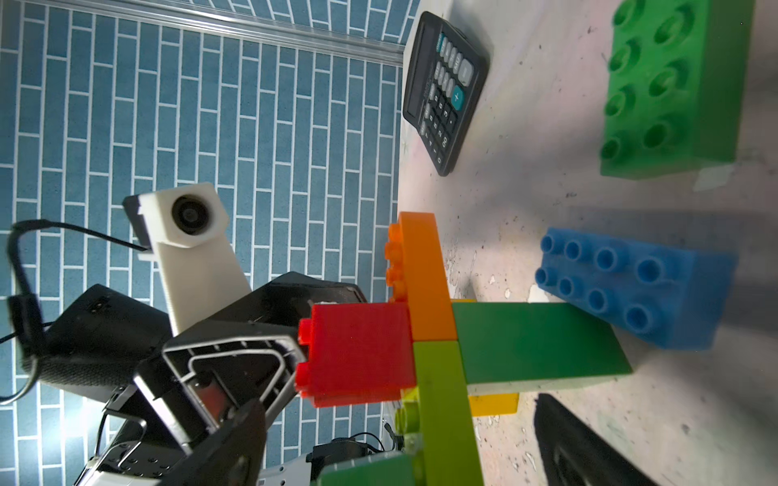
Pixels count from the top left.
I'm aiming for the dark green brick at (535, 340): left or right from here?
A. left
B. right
B

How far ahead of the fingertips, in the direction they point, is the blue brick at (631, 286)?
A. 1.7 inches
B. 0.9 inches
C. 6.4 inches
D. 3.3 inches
B

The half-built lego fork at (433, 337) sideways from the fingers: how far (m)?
0.015 metres to the right.

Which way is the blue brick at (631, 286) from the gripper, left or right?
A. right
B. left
A

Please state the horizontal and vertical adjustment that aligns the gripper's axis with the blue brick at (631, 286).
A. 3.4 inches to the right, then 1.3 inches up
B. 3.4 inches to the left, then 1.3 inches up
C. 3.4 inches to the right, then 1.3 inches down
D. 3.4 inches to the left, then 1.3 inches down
A

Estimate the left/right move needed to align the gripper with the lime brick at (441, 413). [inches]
0.6 inches to the right.

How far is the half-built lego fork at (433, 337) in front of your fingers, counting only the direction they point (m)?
0.020 metres.

